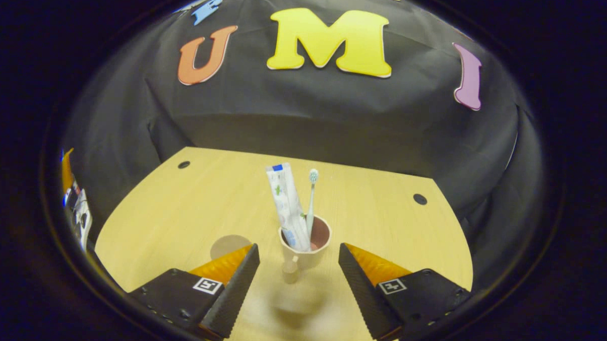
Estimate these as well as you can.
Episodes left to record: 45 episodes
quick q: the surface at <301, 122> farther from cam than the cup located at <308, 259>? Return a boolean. True
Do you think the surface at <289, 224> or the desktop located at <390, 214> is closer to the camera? surface at <289, 224>
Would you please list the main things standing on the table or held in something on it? Cup, toothbrush, toothpaste tube
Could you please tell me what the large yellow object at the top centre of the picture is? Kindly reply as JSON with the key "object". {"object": "letter M"}
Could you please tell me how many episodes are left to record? 45 episodes
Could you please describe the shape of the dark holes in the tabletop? The dark holes in the tabletop are round.
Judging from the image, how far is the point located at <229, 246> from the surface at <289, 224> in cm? 15.6
